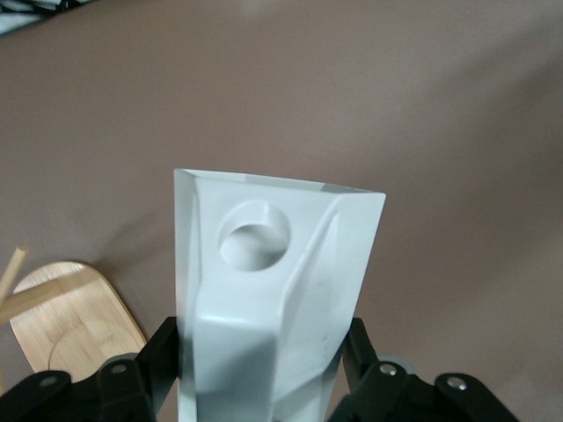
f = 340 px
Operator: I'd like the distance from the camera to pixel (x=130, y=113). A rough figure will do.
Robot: I'd estimate 0.48m.
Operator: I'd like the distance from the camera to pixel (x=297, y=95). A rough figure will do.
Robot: I'd estimate 0.53m.
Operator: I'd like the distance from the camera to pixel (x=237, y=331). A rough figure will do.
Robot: I'd estimate 0.11m.
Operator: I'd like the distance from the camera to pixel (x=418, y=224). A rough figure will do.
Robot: I'd estimate 0.57m.
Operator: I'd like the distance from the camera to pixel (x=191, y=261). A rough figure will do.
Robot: I'd estimate 0.12m.
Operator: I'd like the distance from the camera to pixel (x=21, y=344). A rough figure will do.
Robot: I'd estimate 0.45m.
